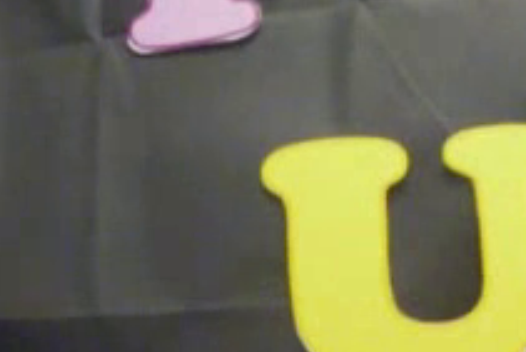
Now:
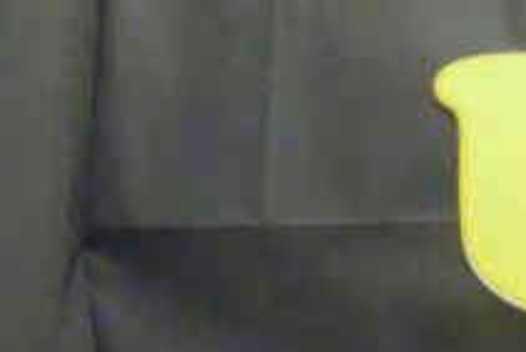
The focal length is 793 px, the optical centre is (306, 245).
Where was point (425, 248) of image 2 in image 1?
[258, 331]
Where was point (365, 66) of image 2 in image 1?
[191, 154]
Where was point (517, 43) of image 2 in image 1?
[341, 128]
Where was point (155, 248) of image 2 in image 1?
out of view
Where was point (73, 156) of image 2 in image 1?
out of view
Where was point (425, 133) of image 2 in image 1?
[253, 220]
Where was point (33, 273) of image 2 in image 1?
out of view
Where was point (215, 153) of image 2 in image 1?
[40, 239]
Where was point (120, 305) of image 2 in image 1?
out of view
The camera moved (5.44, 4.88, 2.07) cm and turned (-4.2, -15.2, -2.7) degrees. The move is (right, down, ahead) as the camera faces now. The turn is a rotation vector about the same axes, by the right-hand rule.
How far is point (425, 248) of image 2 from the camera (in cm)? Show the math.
Match in image 1: (258, 331)
Lens distortion: too large to triangulate
Depth by eye ≈ 101.2 cm
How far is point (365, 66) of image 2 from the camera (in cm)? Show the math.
Match in image 1: (191, 154)
Lens distortion: too large to triangulate
Depth by eye ≈ 107.6 cm
